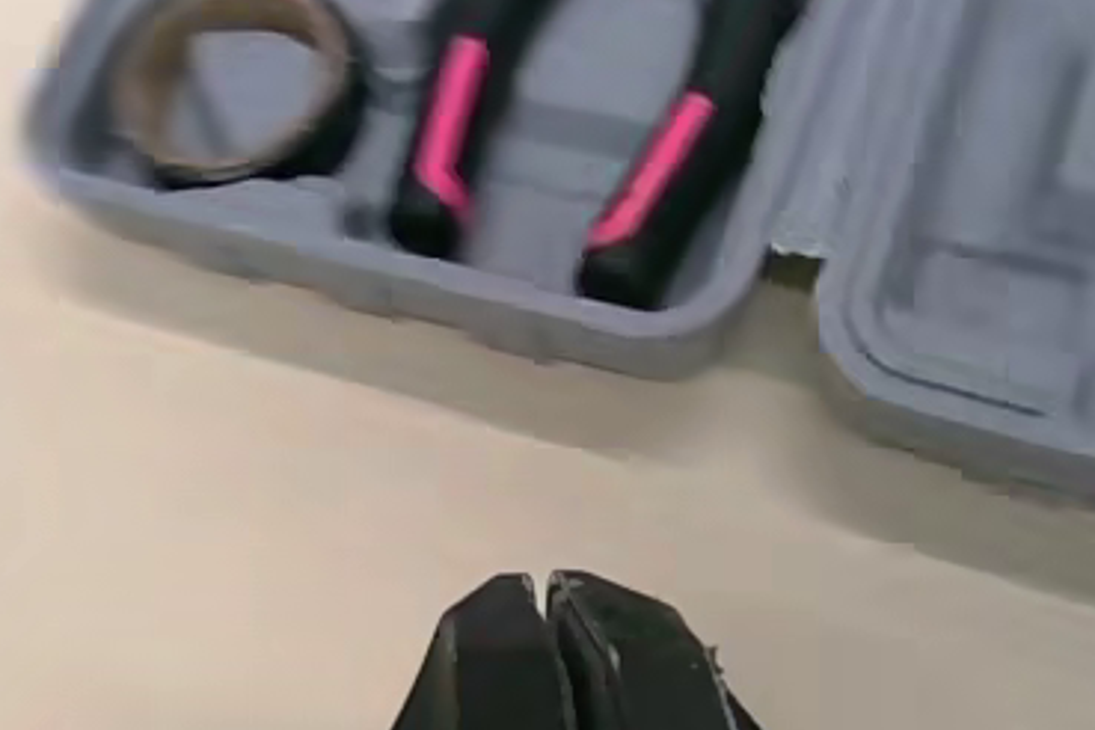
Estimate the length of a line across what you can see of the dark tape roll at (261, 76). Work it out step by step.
Real size ≈ 4.2 cm
Edge pixels: (111, 93), (365, 65)
Size in the image = √((365 - 111)² + (93 - 65)²) = 256 px
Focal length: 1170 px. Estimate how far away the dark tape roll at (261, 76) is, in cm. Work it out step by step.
Depth = focal length · real size / size in the image = 1170 · 4.2 / 256 = 19.2 cm
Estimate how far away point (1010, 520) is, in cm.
15.8
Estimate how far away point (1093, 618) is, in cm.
15.2
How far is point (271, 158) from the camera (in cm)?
18.0
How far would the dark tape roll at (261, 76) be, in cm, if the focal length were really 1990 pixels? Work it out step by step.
Depth = focal length · real size / size in the image = 1990 · 4.2 / 256 = 32.6 cm
